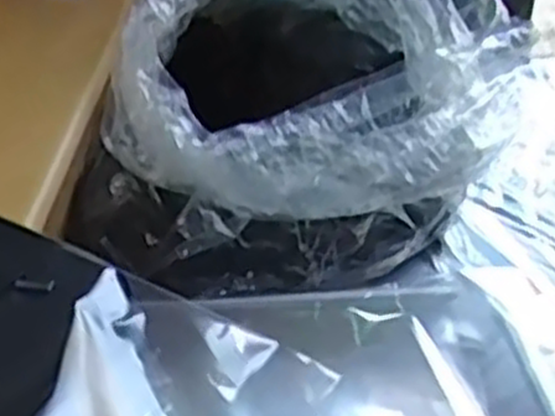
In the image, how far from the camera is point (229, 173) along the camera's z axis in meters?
0.647

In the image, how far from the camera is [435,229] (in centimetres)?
78.8

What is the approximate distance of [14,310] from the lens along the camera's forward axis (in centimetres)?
42.6

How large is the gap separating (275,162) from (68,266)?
0.779ft

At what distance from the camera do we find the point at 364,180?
68.3cm

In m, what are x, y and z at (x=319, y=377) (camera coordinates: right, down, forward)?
(0.030, 0.122, 0.648)

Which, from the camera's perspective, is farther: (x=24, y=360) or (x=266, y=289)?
(x=266, y=289)

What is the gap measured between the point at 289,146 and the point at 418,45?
249mm

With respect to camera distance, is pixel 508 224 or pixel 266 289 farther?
pixel 508 224

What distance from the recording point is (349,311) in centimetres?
69.0

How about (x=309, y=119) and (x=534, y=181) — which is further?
(x=534, y=181)

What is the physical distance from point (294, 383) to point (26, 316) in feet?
0.886

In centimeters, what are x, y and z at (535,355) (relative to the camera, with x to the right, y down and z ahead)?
(19.5, 11.2, 68.6)

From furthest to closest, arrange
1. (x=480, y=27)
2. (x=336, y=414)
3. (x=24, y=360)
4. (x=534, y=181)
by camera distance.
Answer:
(x=534, y=181) > (x=480, y=27) > (x=336, y=414) > (x=24, y=360)

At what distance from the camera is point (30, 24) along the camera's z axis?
2.443ft

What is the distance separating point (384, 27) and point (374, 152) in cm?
27.8

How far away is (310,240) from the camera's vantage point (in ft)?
2.333

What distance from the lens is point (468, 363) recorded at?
2.228 feet

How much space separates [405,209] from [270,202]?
127 millimetres

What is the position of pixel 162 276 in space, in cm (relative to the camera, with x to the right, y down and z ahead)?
(-8.6, 5.2, 66.9)

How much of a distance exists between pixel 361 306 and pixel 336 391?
0.078m

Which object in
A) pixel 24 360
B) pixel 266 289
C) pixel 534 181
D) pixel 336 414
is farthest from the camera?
pixel 534 181

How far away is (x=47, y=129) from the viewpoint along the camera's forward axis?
0.616 m
